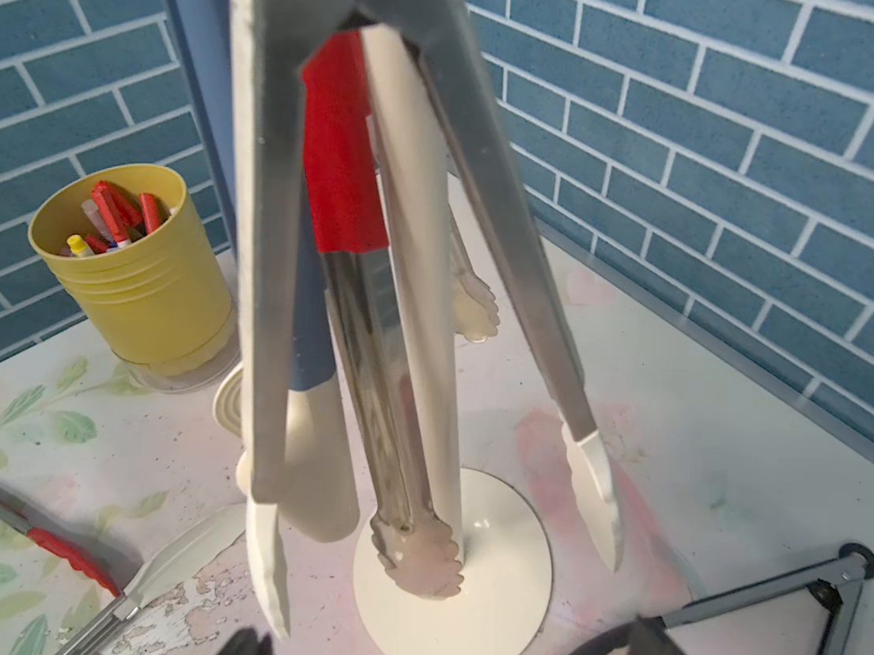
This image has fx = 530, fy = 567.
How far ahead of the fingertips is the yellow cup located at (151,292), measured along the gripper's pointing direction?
That'd be 12.6in.

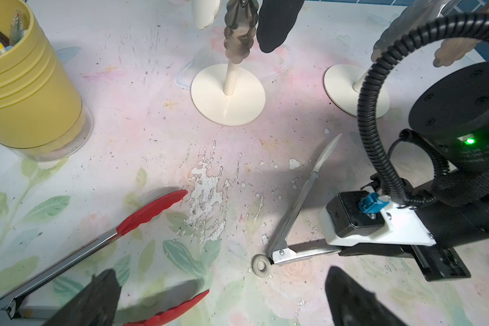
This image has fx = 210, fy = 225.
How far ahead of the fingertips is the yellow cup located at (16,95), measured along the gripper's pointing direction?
That'd be 5.6in.

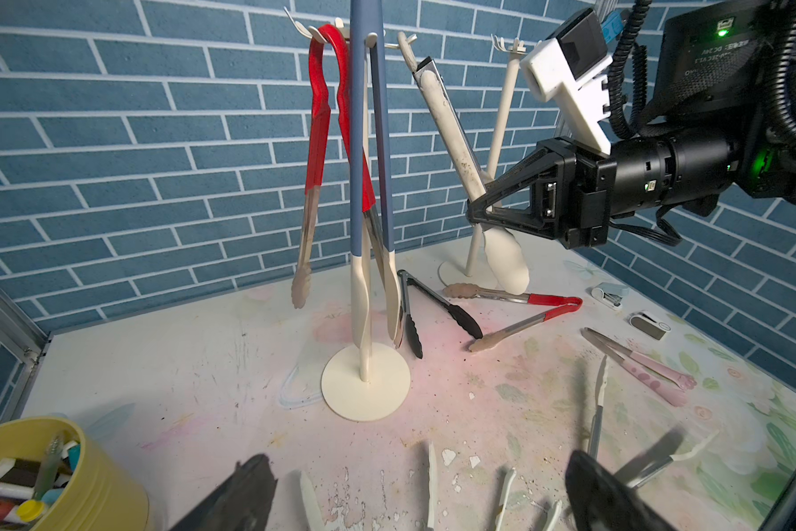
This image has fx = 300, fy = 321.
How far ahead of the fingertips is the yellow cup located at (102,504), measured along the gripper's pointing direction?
That'd be 3.1in.

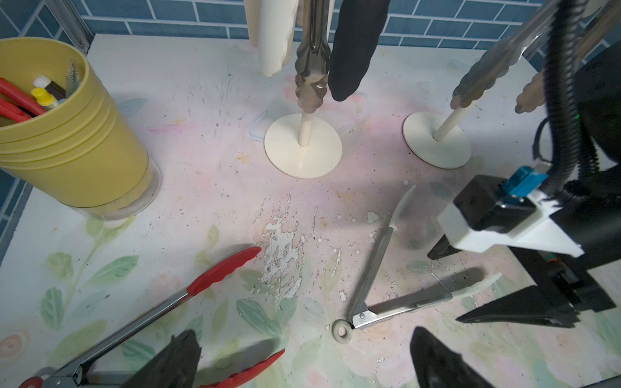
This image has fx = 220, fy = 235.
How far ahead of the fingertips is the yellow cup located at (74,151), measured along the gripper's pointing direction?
That'd be 5.4in.

